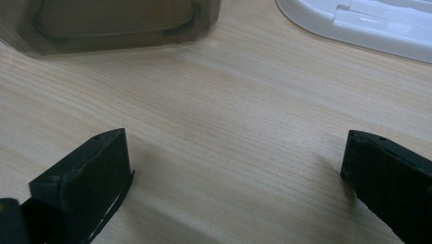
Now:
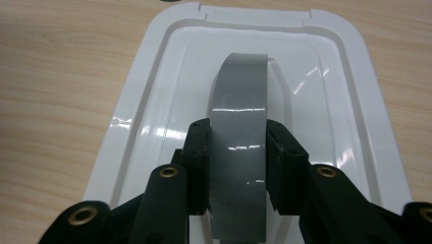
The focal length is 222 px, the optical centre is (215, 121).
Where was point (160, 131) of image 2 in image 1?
out of view
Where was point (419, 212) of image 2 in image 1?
on the gripper
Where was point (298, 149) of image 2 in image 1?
on the gripper
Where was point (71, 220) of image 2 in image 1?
on the gripper
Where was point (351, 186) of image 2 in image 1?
on the gripper
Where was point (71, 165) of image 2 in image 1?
out of view
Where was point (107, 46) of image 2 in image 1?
out of view
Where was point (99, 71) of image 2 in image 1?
out of view
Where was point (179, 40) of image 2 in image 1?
out of view
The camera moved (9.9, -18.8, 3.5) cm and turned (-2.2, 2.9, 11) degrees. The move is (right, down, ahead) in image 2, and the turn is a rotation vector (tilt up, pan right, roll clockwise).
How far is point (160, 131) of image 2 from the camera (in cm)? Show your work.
Match in image 1: out of view, so can't triangulate
Depth: about 15.3 cm
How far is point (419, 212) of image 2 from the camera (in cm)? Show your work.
Match in image 1: it moves with the camera, so can't triangulate
Depth: about 5.5 cm
